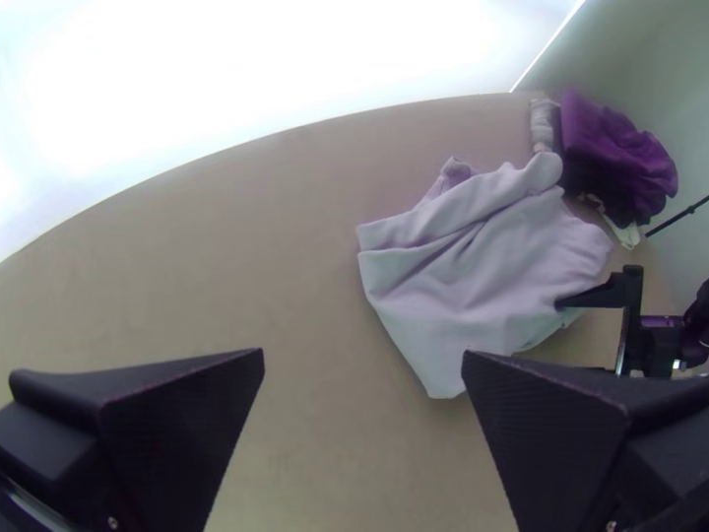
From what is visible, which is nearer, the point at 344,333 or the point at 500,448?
the point at 500,448

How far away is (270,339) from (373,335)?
0.316 ft

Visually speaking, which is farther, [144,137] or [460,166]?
[144,137]

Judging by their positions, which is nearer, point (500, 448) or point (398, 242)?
point (500, 448)

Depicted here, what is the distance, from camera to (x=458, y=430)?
0.979 ft

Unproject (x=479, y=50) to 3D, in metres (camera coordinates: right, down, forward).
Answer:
(0.310, -0.546, 0.691)

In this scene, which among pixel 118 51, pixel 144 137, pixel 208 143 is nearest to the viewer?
pixel 118 51

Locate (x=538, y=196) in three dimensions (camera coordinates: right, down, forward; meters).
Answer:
(0.214, -0.082, 0.350)

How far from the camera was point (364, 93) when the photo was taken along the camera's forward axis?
2.200 ft

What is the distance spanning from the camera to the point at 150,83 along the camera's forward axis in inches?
14.90

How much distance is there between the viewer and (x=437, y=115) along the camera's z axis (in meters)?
0.47

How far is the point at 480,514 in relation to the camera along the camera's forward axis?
0.873 feet

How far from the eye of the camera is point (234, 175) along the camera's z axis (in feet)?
1.12

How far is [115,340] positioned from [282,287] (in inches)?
6.69

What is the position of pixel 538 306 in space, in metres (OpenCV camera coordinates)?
(0.186, 0.041, 0.308)

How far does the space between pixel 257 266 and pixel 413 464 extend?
238 mm

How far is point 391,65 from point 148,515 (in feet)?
2.48

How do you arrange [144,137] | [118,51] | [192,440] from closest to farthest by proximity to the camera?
[192,440], [118,51], [144,137]

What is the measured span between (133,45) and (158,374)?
0.47 meters

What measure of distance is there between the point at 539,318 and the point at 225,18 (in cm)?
54.7

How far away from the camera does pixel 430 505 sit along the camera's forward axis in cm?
26.2

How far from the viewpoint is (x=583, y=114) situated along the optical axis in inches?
16.98

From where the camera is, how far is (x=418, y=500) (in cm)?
26.2
